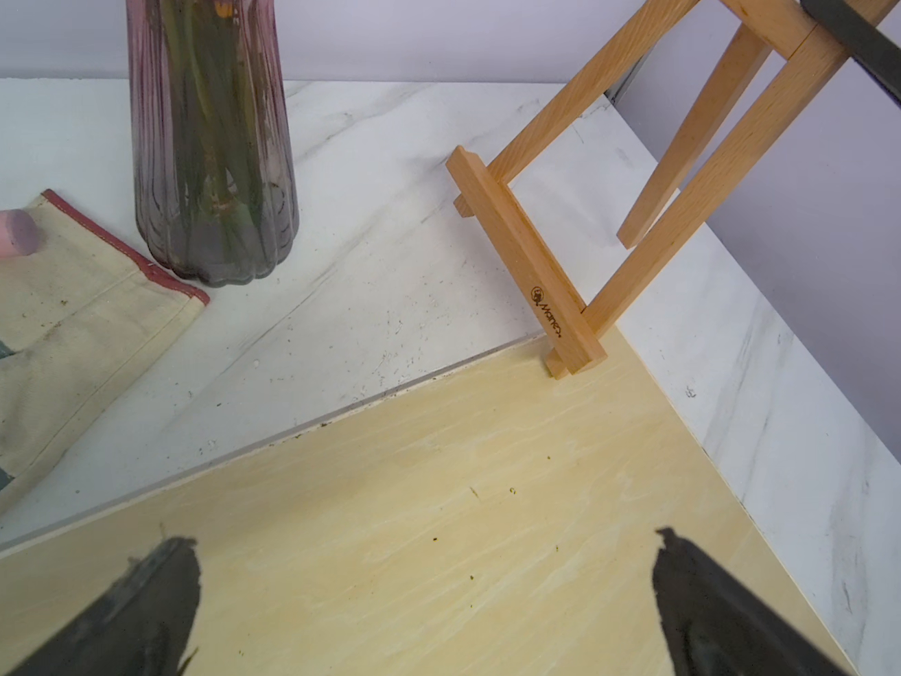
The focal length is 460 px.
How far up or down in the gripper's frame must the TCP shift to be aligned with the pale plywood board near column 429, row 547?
It's 0.159m down in the gripper's frame.

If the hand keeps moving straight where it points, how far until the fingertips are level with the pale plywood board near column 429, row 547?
0.123m from the fingertips.

